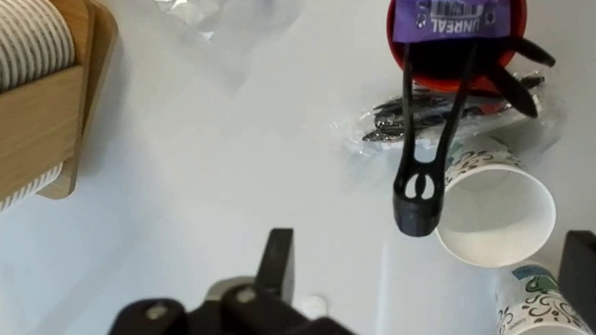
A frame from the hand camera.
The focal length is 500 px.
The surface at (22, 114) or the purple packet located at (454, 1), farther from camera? I think the surface at (22, 114).
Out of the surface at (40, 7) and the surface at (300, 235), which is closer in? The surface at (40, 7), it seems.
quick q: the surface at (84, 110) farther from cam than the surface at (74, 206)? No.
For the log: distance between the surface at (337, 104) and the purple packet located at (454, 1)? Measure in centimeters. Looks like 17.9 centimeters.
